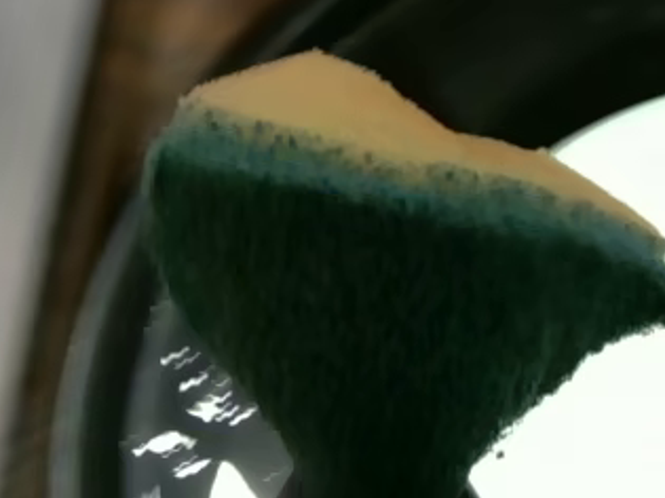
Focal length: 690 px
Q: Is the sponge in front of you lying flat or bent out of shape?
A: Bent out of shape
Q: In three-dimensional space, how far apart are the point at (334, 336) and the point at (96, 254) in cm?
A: 12.5 centimeters
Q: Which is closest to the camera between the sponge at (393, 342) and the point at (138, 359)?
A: the sponge at (393, 342)
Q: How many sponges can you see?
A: One
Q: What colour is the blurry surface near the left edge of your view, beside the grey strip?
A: Brown
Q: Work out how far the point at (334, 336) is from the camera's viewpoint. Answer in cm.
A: 6.6 centimeters
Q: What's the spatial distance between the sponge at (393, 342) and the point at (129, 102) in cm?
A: 12.4 centimeters
